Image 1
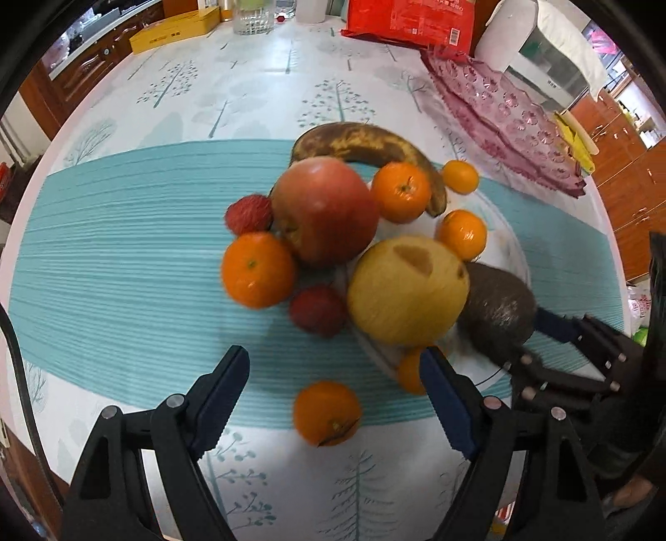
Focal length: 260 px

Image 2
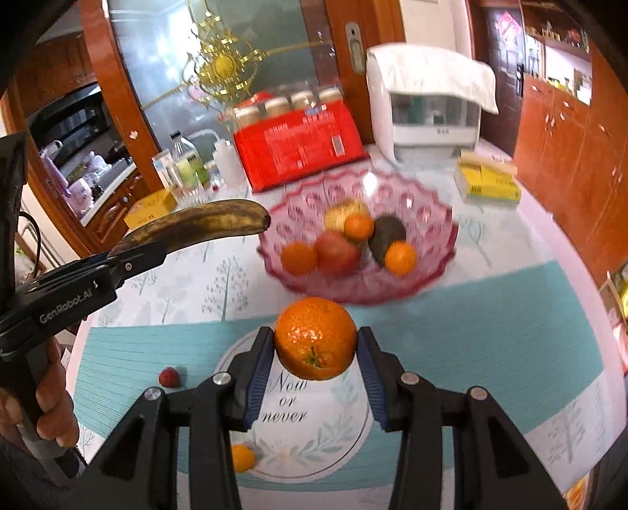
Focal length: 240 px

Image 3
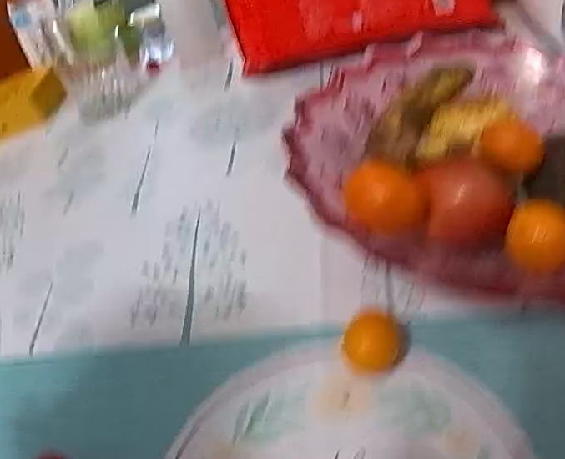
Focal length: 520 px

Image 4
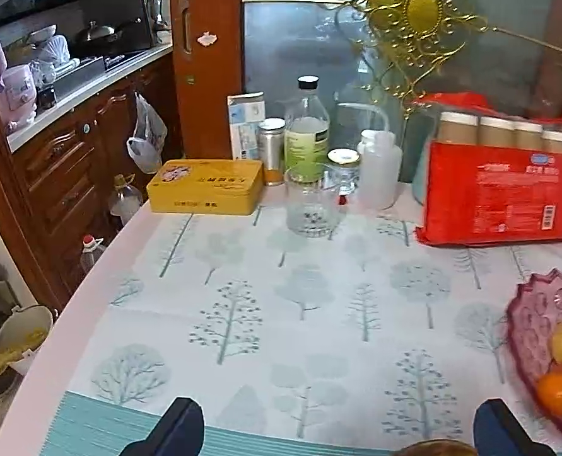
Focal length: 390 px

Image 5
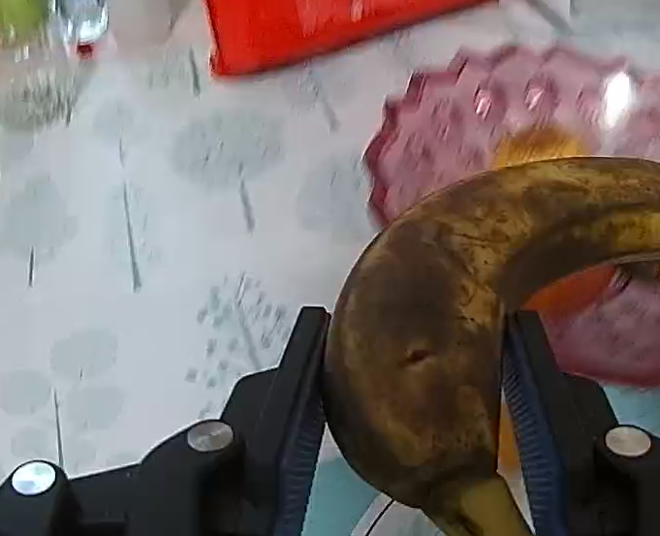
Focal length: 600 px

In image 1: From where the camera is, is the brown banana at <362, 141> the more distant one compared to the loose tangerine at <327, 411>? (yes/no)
Yes.

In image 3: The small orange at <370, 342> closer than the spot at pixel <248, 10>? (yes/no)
Yes.

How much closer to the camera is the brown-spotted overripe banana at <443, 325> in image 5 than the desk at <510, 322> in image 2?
13.0 cm.

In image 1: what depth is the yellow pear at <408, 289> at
12.1 cm.

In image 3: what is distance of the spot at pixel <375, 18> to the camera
49.7 cm.

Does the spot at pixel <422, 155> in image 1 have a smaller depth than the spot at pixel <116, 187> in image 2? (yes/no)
Yes.

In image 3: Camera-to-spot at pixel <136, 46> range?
63.9 cm.

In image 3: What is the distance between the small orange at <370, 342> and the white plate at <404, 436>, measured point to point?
5.2 cm.

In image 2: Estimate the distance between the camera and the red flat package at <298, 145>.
47.8 cm.

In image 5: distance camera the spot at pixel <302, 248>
38.6 cm.

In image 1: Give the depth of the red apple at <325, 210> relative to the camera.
12.6 cm.

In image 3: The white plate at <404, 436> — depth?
23.8 cm.

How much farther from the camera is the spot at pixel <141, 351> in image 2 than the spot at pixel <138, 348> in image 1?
17.3 cm.

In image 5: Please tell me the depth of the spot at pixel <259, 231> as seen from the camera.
39.4 cm.

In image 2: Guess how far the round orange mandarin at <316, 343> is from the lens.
10.4 cm.

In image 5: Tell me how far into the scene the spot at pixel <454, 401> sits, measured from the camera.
10.1 cm.

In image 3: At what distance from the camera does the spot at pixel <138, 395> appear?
28.9 cm.

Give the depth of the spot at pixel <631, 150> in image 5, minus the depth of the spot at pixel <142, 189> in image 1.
22.9 cm.

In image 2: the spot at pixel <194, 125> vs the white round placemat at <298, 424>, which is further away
The spot at pixel <194, 125>.

